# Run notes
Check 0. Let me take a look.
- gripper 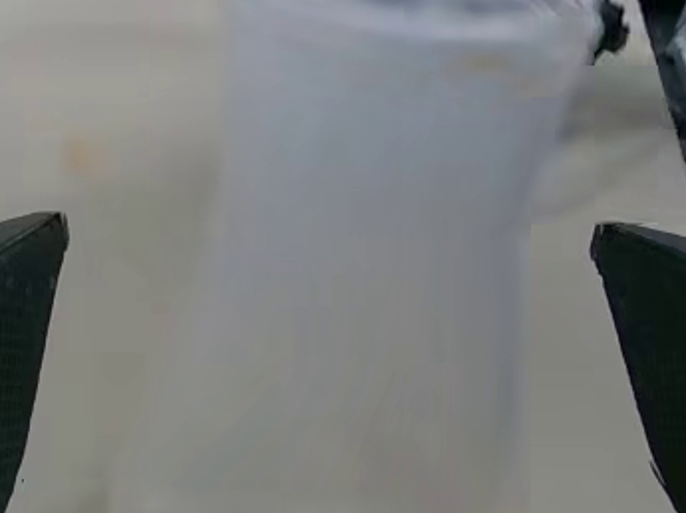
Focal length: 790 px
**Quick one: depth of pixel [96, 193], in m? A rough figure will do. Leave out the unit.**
0.27

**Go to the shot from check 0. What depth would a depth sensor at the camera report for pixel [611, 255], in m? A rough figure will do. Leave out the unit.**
0.10

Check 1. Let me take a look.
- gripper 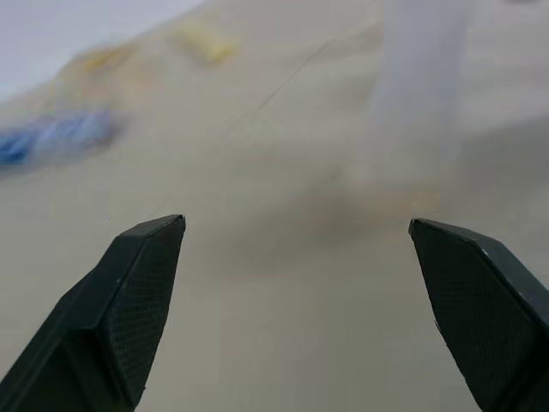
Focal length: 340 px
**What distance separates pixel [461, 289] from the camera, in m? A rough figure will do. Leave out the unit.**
0.08

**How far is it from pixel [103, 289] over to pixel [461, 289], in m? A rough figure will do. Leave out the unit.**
0.08

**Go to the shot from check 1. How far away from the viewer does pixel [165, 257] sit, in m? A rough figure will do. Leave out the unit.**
0.08

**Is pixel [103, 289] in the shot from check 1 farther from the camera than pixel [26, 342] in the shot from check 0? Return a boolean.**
false

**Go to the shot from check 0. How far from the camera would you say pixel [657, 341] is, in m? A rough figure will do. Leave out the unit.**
0.09

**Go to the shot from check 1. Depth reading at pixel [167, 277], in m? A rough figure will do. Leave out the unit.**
0.09

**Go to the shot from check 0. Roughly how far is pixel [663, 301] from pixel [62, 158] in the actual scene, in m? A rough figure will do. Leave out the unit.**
0.25

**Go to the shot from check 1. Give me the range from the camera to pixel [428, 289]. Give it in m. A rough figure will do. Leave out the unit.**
0.09

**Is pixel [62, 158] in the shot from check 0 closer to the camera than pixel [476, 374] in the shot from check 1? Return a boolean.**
false

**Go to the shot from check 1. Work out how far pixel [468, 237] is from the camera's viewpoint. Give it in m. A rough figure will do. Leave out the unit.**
0.08

